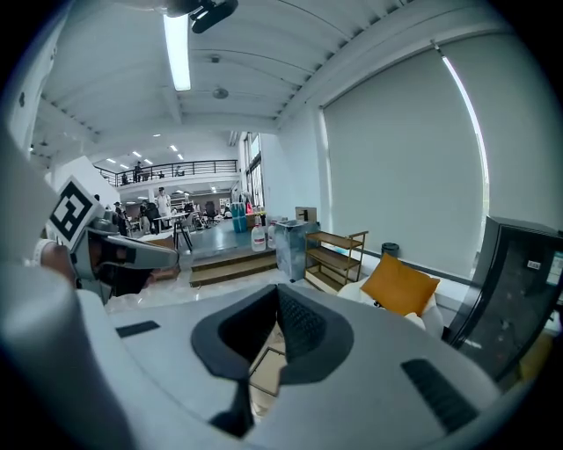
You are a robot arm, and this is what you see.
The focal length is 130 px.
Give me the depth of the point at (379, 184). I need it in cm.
About 120.5 cm
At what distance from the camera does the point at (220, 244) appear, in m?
About 2.776 m
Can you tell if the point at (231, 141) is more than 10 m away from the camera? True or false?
False
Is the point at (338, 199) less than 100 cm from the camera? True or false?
False
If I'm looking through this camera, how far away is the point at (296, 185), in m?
About 2.339 m
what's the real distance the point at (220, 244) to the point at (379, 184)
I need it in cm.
About 300.9 cm
